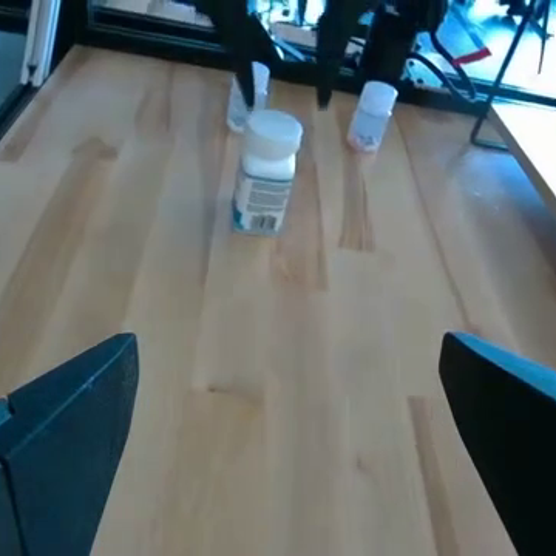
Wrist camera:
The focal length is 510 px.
<question>Give me the in-plane correction for aiming the gripper at the small white medicine bottle at x=376, y=102.
A) 0.099 m to the left and 0.044 m up
B) 0.099 m to the left and 0.044 m down
C) 0.099 m to the right and 0.044 m up
D) 0.099 m to the right and 0.044 m down</question>
<answer>C)</answer>
<question>How far must the jaws travel forward to reach the level of the small white medicine bottle at x=376, y=102?
A) 0.405 m
B) 0.265 m</question>
<answer>A)</answer>
